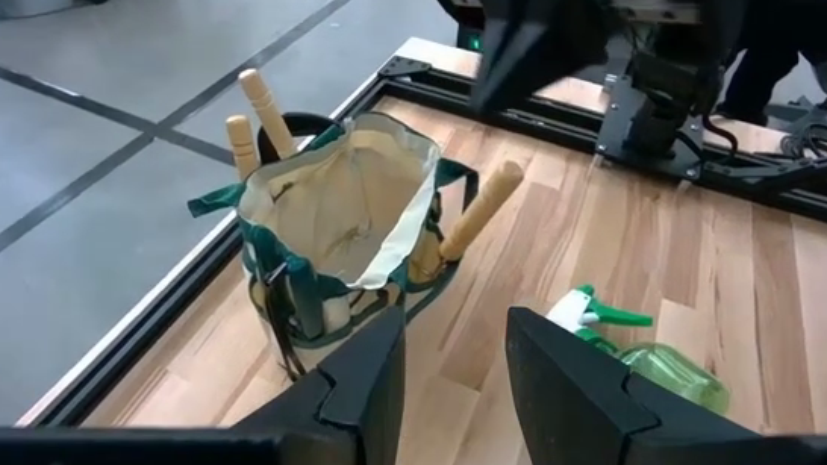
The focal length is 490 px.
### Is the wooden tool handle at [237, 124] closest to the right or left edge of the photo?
left

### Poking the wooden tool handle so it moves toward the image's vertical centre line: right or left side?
left

